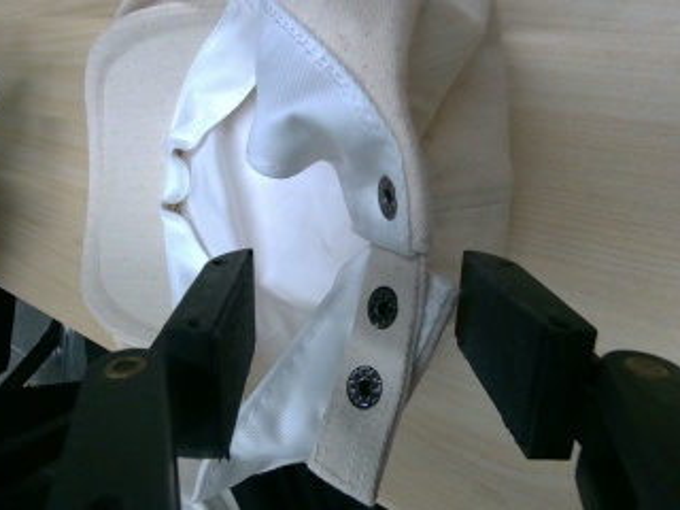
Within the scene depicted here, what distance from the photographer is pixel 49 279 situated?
34.5 cm

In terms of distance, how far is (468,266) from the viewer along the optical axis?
0.097m

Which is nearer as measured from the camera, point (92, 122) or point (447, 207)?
point (447, 207)

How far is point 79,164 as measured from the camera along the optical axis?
31.4 cm

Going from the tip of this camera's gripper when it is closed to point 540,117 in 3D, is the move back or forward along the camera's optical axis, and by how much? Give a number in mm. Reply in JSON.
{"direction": "forward", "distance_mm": 62}

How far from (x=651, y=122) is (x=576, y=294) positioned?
0.064 metres

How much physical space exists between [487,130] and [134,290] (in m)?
0.219

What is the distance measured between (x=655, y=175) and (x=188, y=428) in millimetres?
167

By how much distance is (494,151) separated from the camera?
15.3 centimetres

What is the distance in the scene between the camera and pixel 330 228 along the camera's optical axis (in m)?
0.216

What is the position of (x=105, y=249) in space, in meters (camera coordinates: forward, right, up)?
(0.288, -0.150, 0.003)

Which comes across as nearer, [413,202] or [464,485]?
[413,202]

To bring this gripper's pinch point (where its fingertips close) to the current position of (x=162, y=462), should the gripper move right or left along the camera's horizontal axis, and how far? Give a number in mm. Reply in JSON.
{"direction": "left", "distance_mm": 23}

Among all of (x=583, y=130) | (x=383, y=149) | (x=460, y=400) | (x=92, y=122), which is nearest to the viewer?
(x=383, y=149)

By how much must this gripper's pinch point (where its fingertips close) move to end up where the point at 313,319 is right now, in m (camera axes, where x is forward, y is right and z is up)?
(0.009, -0.010, -0.011)

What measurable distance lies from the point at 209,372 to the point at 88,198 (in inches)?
10.34

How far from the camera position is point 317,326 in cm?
12.0

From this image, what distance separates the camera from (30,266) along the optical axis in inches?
14.02

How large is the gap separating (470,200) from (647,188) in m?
0.066

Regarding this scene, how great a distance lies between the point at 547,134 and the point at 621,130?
2.3 centimetres

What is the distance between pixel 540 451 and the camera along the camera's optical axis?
0.077 meters

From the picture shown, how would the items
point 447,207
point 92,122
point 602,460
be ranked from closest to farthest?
point 602,460
point 447,207
point 92,122

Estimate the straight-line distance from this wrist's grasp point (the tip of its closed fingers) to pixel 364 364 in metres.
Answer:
0.020

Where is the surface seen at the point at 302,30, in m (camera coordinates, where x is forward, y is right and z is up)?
(0.096, -0.008, 0.047)

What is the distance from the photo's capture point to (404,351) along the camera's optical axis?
10.0cm

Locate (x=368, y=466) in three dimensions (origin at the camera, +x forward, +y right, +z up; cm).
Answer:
(10.2, 0.6, -4.7)

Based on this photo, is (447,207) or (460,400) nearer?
(447,207)
